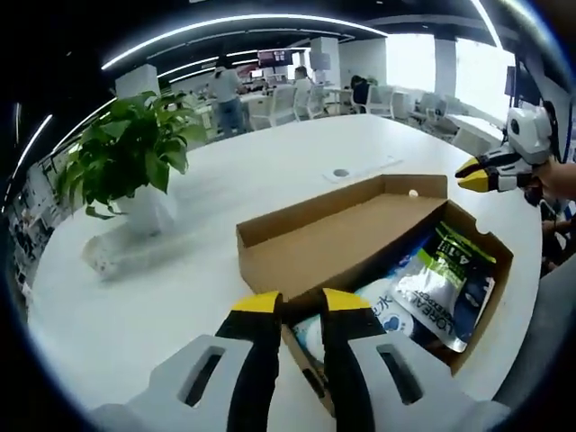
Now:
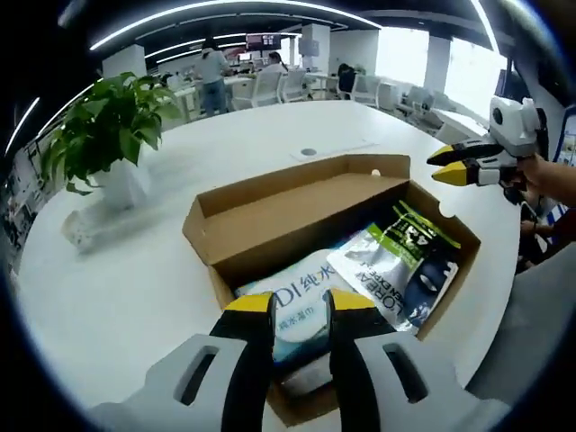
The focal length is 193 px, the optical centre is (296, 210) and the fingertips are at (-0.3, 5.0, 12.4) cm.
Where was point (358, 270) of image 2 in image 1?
[414, 296]
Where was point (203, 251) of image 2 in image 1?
[258, 288]
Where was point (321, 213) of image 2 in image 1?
[372, 242]
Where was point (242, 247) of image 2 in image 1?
[298, 282]
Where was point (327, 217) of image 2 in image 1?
[381, 247]
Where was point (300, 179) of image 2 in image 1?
[339, 204]
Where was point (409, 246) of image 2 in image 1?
[454, 266]
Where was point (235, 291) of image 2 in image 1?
[293, 327]
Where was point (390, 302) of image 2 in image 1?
[442, 323]
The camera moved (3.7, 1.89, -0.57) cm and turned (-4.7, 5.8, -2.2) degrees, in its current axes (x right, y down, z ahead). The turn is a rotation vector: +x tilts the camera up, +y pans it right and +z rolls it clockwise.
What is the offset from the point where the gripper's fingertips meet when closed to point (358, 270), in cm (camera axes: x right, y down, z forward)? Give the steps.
In image 1: (414, 296)
Lens distortion: too large to triangulate
Depth by eye: about 17.3 cm
Right of the camera: about 6.1 cm
Down from the camera: about 5.9 cm
From the fingertips = (right, down, depth) - fingertips = (6.1, 5.9, 17.3) - (-0.3, 5.0, 12.4) = (6.4, 0.9, 4.9) cm
Would the fingertips close on that exact spot? no
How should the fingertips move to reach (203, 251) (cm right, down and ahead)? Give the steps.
In image 1: (258, 288)
Lens distortion: too large to triangulate
Depth by eye: about 16.6 cm
Right of the camera: about -8.8 cm
Down from the camera: about 4.0 cm
From the fingertips = (right, down, depth) - fingertips = (-8.8, 4.0, 16.6) - (-0.3, 5.0, 12.4) = (-8.5, -1.0, 4.2) cm
Would the fingertips close on that exact spot? no
